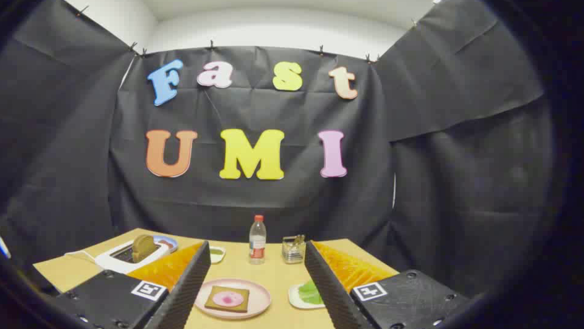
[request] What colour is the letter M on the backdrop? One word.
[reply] Yellow
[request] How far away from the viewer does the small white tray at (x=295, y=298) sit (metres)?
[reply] 0.427
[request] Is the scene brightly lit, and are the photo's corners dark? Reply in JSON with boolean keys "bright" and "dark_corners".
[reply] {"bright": true, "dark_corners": true}
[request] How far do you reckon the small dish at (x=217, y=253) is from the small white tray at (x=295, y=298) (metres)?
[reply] 0.424
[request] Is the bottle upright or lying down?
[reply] Standing upright
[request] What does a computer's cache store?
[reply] Frequently or recently used data
